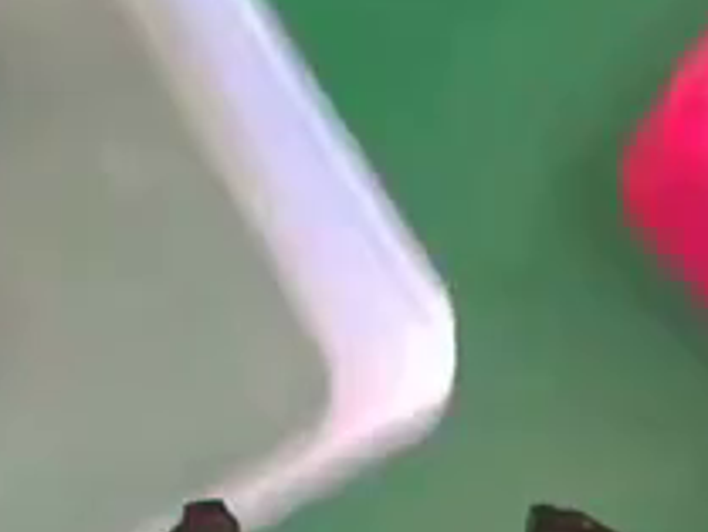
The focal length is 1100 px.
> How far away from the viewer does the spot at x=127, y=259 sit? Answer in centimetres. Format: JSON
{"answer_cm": 28.5}
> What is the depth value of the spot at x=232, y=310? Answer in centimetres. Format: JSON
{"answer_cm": 28.7}
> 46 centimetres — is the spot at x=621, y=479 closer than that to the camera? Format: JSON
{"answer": true}
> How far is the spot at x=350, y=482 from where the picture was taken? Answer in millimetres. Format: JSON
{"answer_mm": 281}
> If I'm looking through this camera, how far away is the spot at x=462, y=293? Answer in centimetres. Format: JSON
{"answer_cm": 30.4}
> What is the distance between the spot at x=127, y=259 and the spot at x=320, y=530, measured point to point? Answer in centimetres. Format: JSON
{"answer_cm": 8.6}
